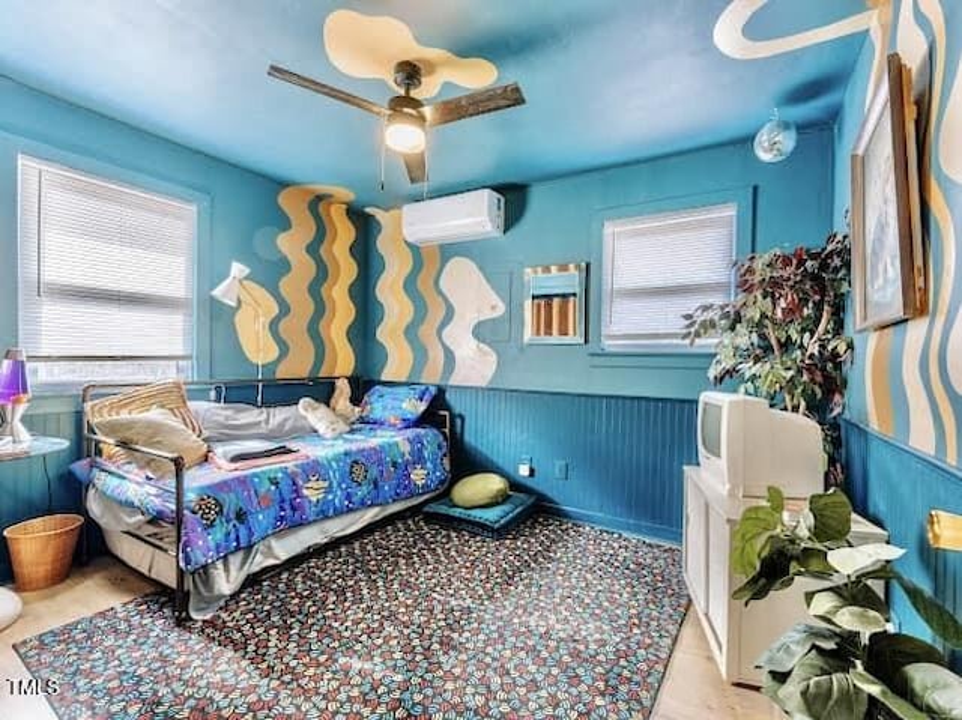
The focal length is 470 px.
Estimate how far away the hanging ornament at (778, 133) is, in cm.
234.6
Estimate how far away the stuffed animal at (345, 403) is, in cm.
389.8
